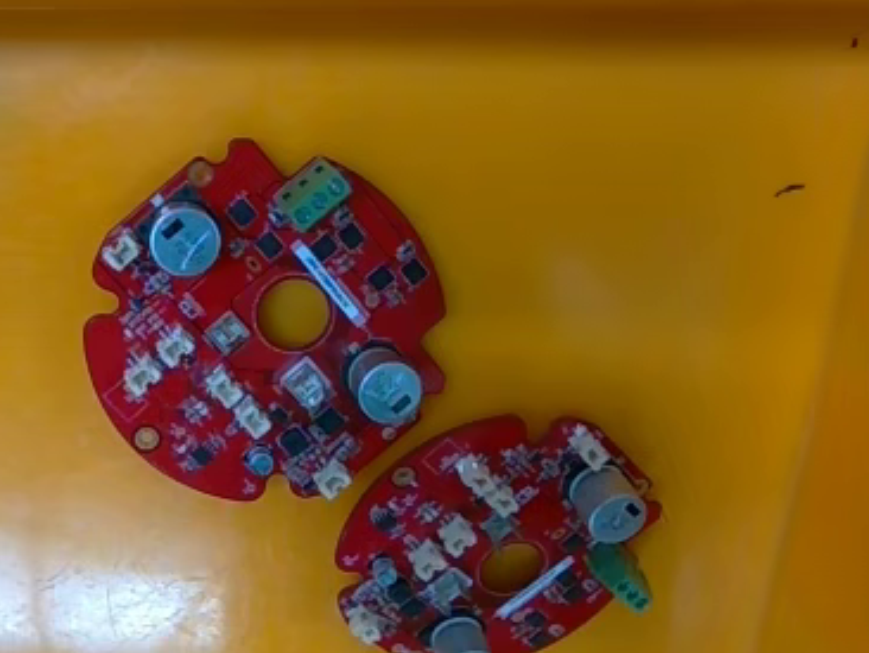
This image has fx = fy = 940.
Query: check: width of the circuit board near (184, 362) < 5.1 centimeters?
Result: No.
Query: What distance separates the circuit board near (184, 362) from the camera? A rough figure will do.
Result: Its depth is about 24 centimeters.
